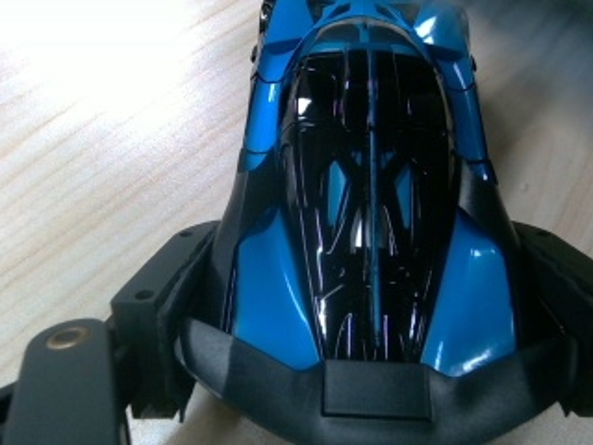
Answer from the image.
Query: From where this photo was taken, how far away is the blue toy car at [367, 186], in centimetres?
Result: About 7.4 centimetres
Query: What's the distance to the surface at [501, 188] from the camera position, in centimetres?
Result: About 12.0 centimetres
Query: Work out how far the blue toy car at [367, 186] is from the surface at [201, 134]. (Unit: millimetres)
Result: About 81 millimetres
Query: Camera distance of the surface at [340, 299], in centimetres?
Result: About 6.7 centimetres
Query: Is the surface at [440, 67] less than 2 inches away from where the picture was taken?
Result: No
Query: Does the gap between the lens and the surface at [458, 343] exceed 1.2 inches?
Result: Yes
